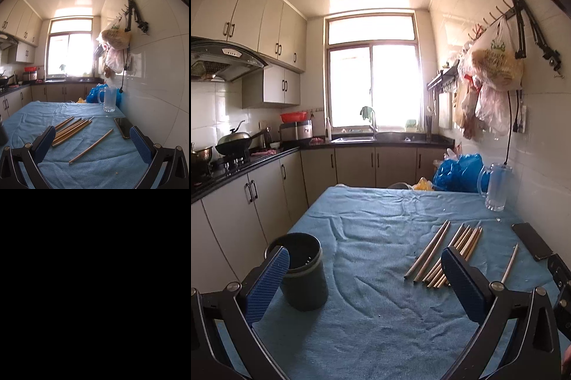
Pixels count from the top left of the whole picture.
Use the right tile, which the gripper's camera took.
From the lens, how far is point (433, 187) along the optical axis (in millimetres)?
997

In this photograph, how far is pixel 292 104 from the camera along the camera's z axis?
68.79 inches

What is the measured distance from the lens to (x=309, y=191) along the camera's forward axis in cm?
173.9

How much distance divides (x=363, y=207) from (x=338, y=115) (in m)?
1.875

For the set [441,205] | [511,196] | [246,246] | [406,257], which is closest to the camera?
[406,257]

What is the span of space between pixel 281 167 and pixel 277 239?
1255 millimetres

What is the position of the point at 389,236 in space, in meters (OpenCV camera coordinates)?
(0.022, 0.109, 0.414)

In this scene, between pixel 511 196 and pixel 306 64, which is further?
pixel 306 64

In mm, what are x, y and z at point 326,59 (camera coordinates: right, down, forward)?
(-647, -1661, 1752)

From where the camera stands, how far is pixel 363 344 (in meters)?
0.171

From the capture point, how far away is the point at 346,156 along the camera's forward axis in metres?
1.585

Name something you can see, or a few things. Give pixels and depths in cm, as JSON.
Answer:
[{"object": "dark cylindrical utensil holder", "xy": [304, 272], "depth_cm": 18.7}]

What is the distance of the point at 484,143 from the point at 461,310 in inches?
39.09

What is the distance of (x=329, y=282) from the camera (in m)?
0.274

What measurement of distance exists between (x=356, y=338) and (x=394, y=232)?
0.907ft

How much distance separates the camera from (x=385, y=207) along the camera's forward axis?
0.551 m

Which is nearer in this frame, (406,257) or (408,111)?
(406,257)

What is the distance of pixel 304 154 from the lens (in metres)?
1.593
